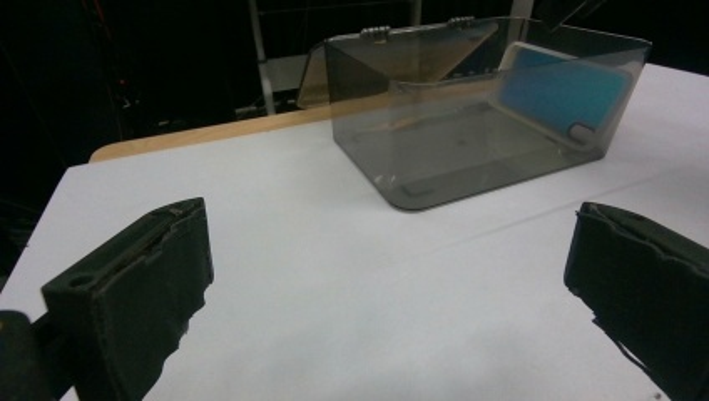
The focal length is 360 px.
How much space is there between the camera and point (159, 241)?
0.073 metres

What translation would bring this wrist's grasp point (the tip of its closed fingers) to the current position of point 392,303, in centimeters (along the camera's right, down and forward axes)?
(1.2, 5.2, 9.4)

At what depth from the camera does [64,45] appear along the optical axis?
1.138 meters

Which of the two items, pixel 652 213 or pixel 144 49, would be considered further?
pixel 144 49

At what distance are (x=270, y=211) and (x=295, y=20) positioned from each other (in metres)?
1.608

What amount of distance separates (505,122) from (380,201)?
10.9 cm

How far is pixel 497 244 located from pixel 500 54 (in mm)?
279

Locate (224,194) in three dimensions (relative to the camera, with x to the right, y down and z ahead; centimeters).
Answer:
(-10.8, -0.5, 30.5)

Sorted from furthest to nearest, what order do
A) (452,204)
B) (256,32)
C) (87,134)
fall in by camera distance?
(256,32)
(87,134)
(452,204)

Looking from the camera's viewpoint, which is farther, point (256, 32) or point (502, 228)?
point (256, 32)

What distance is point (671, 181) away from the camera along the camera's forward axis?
29.7 centimetres

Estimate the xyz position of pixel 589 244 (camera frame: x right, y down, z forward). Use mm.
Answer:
(54, 10, 83)

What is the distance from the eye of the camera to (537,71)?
24.5 centimetres

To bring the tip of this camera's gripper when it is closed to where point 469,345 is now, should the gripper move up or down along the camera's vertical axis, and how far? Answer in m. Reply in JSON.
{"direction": "down", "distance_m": 0.067}

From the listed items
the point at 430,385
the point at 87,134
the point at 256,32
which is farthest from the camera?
the point at 256,32

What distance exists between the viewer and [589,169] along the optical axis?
1.042 feet

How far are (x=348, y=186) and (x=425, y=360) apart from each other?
164mm

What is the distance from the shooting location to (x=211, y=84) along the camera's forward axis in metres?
1.554

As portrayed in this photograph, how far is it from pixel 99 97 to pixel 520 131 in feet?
4.631

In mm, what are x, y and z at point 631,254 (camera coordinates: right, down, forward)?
(56, 11, 73)

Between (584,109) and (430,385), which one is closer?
(430,385)

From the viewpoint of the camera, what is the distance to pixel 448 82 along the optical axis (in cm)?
22.3

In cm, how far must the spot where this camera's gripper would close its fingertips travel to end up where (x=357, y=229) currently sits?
14.9

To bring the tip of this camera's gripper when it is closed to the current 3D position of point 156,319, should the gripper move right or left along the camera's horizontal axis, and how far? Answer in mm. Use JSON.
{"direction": "left", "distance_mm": 49}

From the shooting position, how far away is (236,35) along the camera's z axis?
1.525m

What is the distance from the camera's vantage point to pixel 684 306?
6.3 centimetres

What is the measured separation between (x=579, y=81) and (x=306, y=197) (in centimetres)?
22.4
